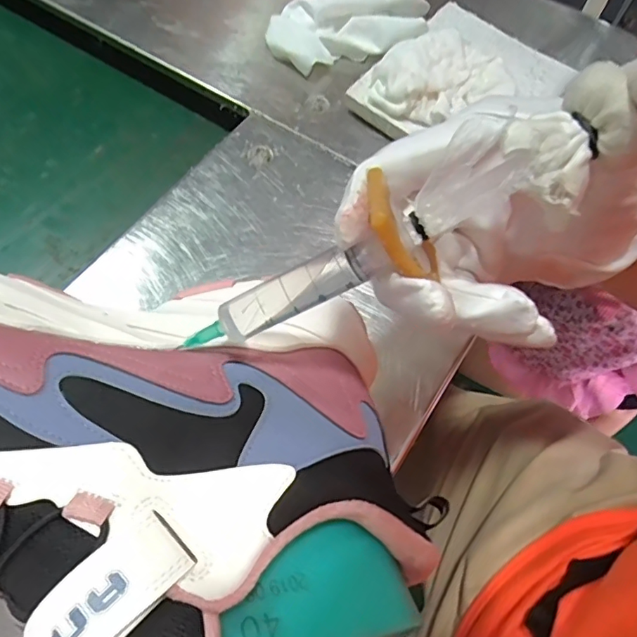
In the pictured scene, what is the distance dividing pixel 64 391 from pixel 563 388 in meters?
0.607

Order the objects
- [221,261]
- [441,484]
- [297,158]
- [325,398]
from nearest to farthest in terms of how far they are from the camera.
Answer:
[325,398] < [221,261] < [297,158] < [441,484]

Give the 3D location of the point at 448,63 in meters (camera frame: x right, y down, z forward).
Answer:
(0.103, -0.202, 0.407)

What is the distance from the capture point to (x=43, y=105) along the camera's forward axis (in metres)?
0.446

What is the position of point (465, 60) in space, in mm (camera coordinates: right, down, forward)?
(118, -207, 412)

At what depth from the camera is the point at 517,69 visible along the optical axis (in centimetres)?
41.8

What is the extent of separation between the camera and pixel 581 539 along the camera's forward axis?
348 mm

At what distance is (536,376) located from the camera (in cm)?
65.4

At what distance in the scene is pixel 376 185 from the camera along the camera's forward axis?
0.552ft

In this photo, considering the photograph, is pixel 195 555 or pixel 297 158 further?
pixel 297 158

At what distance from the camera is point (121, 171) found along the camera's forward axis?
1.374 ft

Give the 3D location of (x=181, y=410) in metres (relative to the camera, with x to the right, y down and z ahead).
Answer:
(-0.049, 0.033, 0.184)

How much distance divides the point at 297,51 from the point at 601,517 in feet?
1.393

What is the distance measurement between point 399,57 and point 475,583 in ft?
1.309

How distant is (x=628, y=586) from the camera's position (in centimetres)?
24.2

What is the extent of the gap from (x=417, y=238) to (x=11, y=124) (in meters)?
0.419

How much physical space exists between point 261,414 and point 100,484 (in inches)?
2.38

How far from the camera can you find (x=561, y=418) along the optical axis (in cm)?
49.2

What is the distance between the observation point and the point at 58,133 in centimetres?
43.4

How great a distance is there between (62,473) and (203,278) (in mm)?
195

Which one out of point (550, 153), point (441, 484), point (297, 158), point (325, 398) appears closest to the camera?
point (550, 153)

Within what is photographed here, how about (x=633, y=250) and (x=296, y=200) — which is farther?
(x=296, y=200)
